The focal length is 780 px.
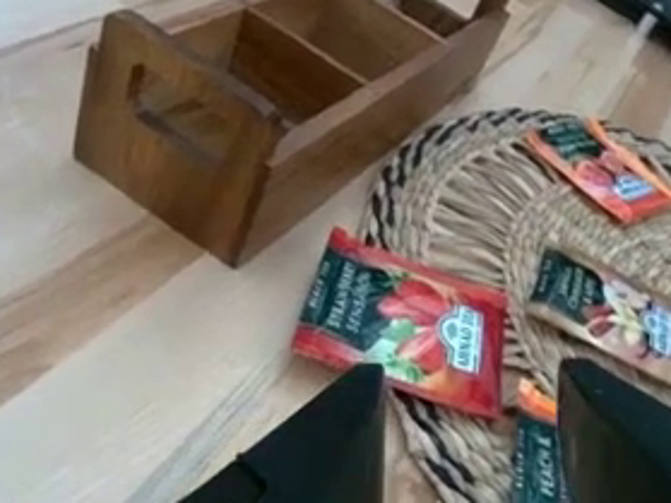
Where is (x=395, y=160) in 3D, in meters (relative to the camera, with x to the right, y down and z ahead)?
(0.029, -0.042, 0.364)

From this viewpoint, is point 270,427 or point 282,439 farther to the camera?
point 270,427

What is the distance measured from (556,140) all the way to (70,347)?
291 mm

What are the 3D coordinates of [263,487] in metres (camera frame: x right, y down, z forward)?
(-0.006, 0.021, 0.070)

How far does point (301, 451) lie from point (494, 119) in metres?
0.373

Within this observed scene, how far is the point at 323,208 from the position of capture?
12.90 inches

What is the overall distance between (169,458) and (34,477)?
0.035m

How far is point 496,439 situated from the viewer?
258 mm

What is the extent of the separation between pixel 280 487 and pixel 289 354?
19.5 cm

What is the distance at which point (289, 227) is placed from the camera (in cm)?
31.1

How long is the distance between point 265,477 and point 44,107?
28.0 cm

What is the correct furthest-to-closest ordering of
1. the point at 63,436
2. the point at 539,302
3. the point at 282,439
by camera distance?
the point at 539,302 → the point at 63,436 → the point at 282,439

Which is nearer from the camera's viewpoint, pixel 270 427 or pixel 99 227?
pixel 270 427

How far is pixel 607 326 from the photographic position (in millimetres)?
318

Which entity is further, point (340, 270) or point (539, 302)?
point (539, 302)

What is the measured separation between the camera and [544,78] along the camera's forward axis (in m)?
0.510

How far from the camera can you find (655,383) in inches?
12.09

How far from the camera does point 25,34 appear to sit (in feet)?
1.148

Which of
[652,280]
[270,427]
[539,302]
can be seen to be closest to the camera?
[270,427]

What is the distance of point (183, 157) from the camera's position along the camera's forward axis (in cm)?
27.3

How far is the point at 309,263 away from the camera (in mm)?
300

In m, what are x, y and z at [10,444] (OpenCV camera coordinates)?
(-0.084, 0.051, 0.212)

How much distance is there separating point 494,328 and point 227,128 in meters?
0.121
